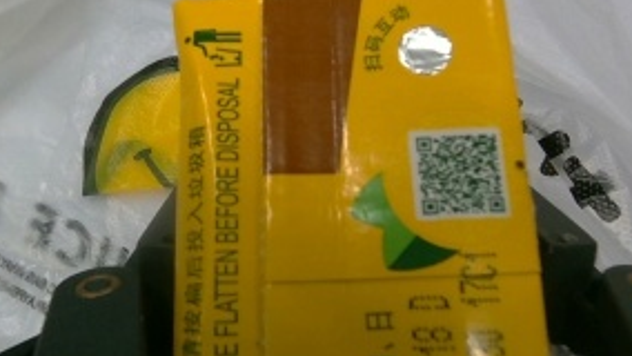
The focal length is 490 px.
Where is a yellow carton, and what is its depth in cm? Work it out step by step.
Pixel: (361, 345)
Endpoints: (179, 208), (532, 208)
Apparent span = 532 − 179 = 353 px
Actual span ≈ 5.0 cm
Distance from the camera = focal length × actual span / apparent span = 490 × 5.0 / 353 = 6.9 cm
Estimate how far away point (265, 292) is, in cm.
6.8
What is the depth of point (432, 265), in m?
0.066
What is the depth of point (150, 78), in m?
0.174
